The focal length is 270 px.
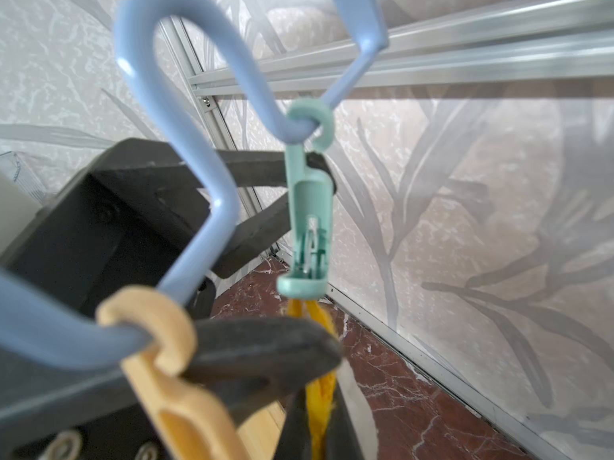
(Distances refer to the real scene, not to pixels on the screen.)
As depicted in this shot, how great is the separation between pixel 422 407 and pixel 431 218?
0.804ft

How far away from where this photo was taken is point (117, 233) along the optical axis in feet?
0.324

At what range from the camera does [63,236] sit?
0.274ft

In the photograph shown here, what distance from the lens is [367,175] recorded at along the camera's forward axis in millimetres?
321

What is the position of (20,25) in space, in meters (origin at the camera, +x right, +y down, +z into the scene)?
(-0.403, -0.269, 0.396)

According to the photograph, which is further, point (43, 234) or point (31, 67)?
point (31, 67)

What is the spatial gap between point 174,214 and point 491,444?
1.350ft

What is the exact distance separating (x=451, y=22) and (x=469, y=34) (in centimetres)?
1.3

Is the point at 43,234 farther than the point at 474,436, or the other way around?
the point at 474,436

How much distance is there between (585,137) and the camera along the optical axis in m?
0.156

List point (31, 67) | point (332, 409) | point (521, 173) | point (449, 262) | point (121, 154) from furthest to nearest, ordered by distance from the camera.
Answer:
point (31, 67) → point (449, 262) → point (521, 173) → point (121, 154) → point (332, 409)

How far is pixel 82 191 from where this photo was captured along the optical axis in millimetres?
91

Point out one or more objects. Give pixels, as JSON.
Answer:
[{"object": "green clip", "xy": [310, 213]}]

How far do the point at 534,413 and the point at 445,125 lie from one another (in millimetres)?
329

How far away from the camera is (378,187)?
31.7 centimetres

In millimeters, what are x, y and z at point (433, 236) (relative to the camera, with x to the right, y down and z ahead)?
(140, 7, 290)

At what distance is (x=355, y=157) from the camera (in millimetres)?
320

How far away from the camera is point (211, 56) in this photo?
0.458 m
